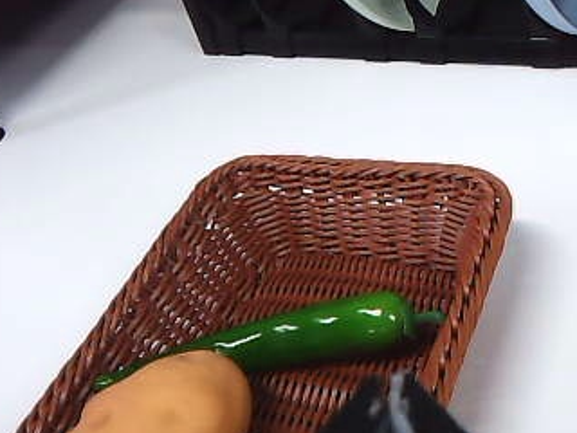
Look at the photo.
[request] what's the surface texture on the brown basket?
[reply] woven, wicker-like strands
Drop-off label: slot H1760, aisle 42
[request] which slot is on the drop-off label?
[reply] H1760
[request] Camera-to-black dish rack near [476, 4] range?
[reply] about 66.6 centimetres
[request] How far back from the lens is the point at [224, 114]?
[reply] about 67.5 centimetres
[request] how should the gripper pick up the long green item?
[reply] Grip it across the middle with light, even force, since the glossy skin may slip.
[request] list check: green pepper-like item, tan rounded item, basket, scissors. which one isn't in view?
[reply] scissors
[request] Along the viewing direction, how far away is the glossy green cucumber near [283, 336]?
[reply] about 42.1 centimetres
